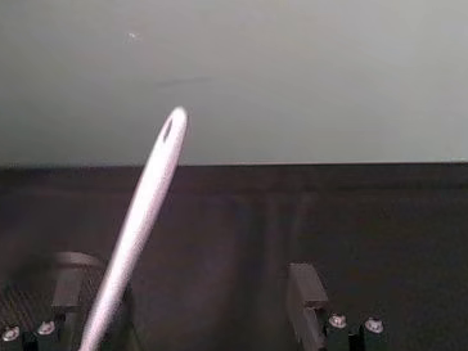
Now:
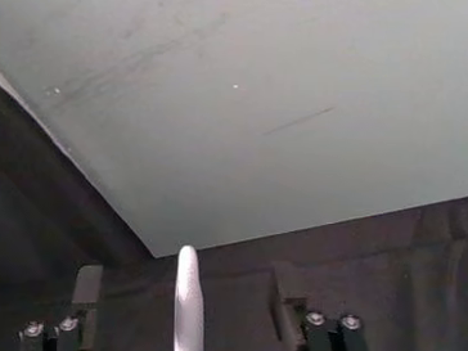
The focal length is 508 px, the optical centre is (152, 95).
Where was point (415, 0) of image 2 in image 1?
[307, 7]
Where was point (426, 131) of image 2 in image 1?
[275, 119]
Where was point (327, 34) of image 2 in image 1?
[228, 12]
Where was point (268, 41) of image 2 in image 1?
[175, 2]
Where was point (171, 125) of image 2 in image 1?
[55, 52]
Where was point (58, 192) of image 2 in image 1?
out of view
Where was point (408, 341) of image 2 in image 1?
[259, 256]
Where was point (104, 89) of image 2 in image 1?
out of view
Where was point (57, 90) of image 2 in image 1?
out of view
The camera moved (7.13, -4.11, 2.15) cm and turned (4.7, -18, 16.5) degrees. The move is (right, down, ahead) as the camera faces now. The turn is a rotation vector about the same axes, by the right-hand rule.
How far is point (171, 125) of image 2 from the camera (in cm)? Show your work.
In image 1: (55, 52)
Lens distortion: small
Without the rotation = (55, 52) rotated by (-4.7, 18, -16.5) degrees = (212, 100)
Shift in x = 212 - 171 = 41 px
Pixels from centre = 212 - 152 = 60 px
Depth = (focal length * move right - pixels from centre * move ahead) / shift = (508 * 7.13 - 60 * 2.15) / 41 = (3622.04 - 129) / 41 = 3493.04 / 41 = 85.2 cm
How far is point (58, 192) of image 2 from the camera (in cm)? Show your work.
In image 1: out of view, so can't triangulate
Depth ~ 98.5 cm
